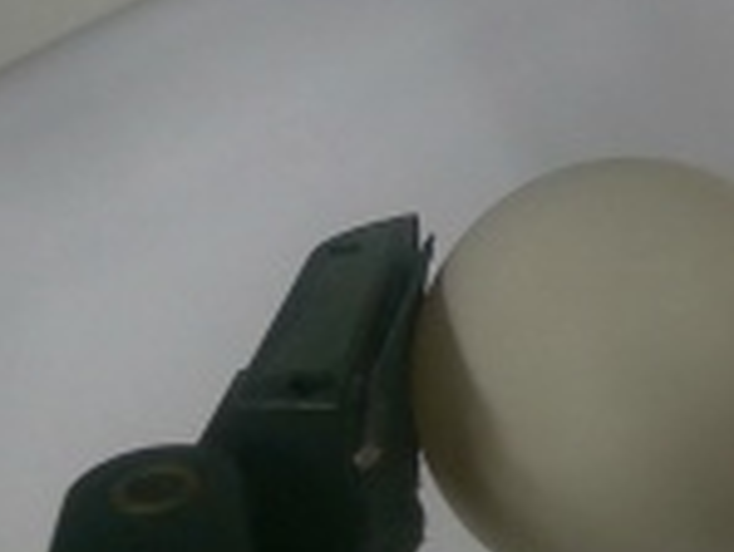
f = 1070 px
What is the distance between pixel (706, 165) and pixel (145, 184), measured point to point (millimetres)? roughly 151 mm
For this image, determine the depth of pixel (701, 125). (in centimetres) roughly 28.4 cm
